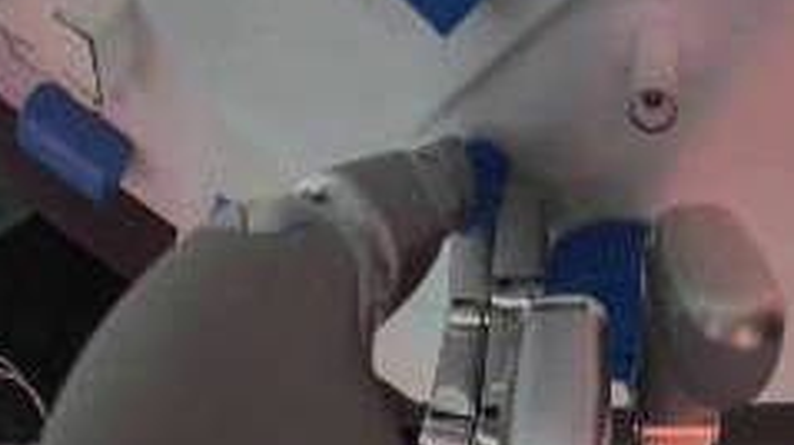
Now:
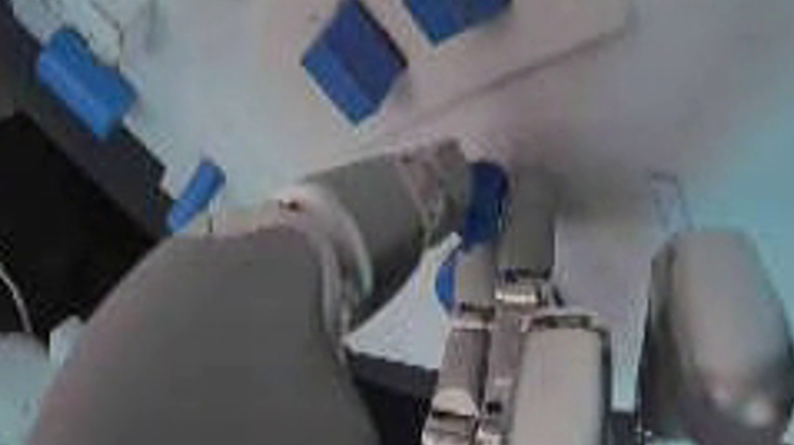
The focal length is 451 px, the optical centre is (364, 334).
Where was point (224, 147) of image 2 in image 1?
[241, 180]
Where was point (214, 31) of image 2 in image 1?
[210, 8]
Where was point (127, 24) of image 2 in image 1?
[100, 33]
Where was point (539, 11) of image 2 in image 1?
out of view
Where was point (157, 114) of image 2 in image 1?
[159, 167]
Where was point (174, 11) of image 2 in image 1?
[157, 1]
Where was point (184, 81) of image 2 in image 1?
[182, 104]
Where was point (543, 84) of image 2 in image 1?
out of view
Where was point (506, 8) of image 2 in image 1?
out of view
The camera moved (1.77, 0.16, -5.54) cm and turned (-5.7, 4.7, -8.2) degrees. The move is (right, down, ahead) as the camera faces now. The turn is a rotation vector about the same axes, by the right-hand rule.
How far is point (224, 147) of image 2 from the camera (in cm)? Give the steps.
Match in image 1: (241, 180)
Lens distortion: too large to triangulate
Estimated depth ≈ 24.3 cm
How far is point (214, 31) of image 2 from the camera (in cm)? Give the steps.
Match in image 1: (210, 8)
Lens distortion: too large to triangulate
Estimated depth ≈ 16.1 cm
